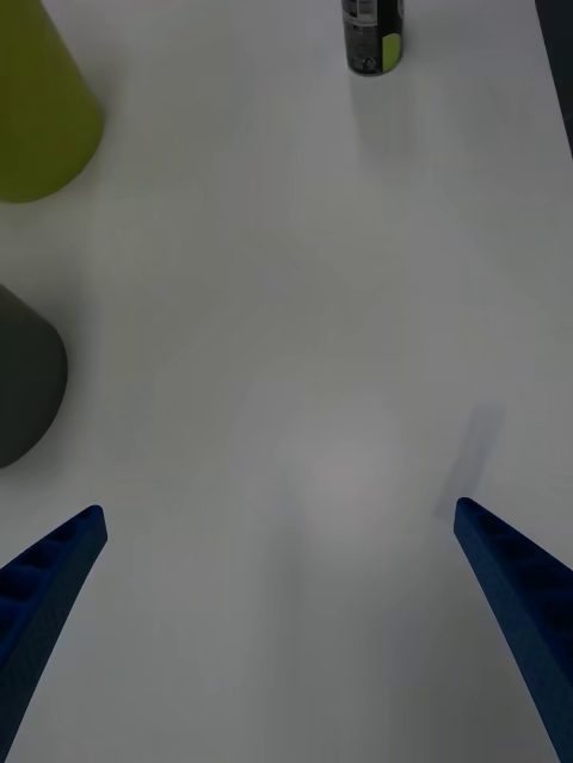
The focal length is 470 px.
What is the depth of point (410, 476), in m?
0.329
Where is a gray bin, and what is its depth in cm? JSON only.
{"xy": [26, 376], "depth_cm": 35.9}
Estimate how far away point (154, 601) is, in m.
0.338
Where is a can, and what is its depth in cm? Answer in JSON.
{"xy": [374, 33], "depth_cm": 40.9}
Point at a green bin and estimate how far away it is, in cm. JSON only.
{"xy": [36, 107], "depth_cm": 41.6}
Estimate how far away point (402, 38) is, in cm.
44.7
